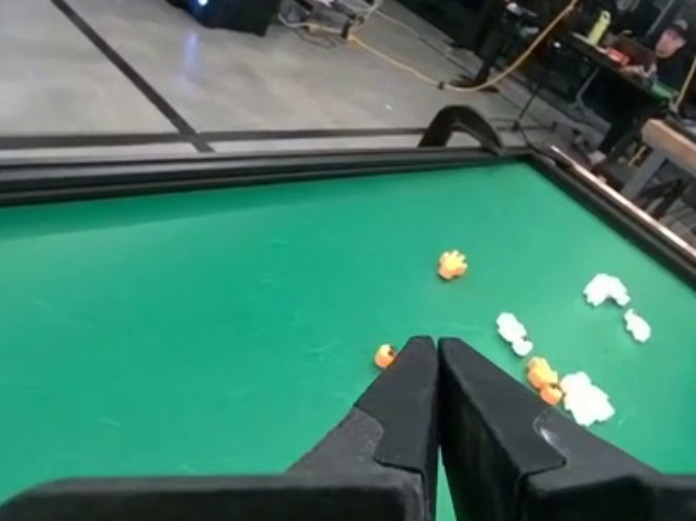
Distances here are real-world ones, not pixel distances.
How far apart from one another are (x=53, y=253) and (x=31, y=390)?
8.6 centimetres

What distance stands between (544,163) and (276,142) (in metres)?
1.57

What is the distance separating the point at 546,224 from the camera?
615 millimetres

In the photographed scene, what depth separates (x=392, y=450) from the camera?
2.47 inches

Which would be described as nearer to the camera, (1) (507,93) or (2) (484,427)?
(2) (484,427)

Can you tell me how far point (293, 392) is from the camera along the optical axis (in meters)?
0.28

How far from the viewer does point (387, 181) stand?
1.723 ft

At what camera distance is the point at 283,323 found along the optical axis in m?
0.32

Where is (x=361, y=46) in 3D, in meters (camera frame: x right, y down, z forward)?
(0.101, -1.499, 3.903)

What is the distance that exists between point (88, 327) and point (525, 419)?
0.24m

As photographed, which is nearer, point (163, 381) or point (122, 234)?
point (163, 381)

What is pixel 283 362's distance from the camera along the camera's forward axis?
0.973 ft

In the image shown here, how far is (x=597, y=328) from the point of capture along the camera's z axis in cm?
47.0

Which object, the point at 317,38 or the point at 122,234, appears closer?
the point at 122,234

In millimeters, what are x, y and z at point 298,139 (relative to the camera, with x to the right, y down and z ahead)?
(-201, -501, 2316)

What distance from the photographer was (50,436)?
0.22 m

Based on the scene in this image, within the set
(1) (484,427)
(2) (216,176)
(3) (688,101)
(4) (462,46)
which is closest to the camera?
(1) (484,427)

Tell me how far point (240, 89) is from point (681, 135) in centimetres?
175.5

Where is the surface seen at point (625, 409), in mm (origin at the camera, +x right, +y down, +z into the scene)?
(204, 110, 392)

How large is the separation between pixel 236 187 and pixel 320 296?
0.12 meters

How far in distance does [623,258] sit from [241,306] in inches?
19.69

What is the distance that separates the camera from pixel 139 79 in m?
2.14

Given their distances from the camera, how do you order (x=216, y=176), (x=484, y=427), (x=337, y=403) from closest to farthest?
(x=484, y=427) → (x=337, y=403) → (x=216, y=176)
